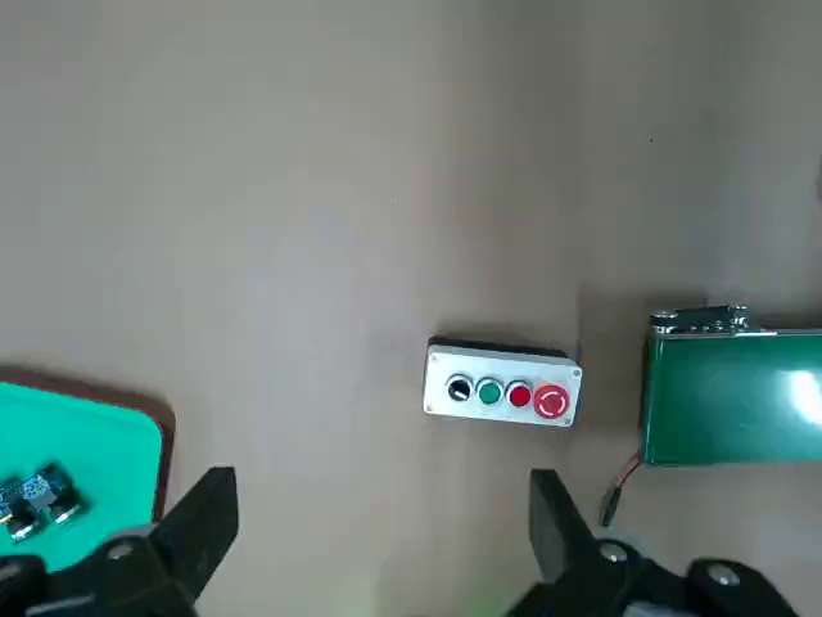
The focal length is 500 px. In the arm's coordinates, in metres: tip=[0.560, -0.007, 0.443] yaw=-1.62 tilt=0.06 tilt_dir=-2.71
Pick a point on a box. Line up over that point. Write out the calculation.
Box: at (501, 383)
Spot straight below the gripper: (401, 289)
Offset right in the image: about 0.110 m
Offset up in the image: about -0.096 m
Image right, in the arm's axes = (cos(yaw), sin(yaw)) = (cos(-1.62), sin(-1.62)) = (-0.049, -0.999)
Image up, in the arm's axes = (-sin(yaw), cos(yaw)) = (0.999, -0.049)
Move = offset right * image right + offset up * image up = 0.110 * (-0.049, -0.999) + (-0.096) * (0.999, -0.049) = (-0.101, -0.105) m
Target = tip + move = (0.560, -0.007) + (-0.101, -0.105) = (0.459, -0.112) m
Distance to move = sqrt((-0.101)^2 + (-0.105)^2) = 0.146 m
Lined up before the move (within 0.02 m)? 0.146 >= 0.02, so no
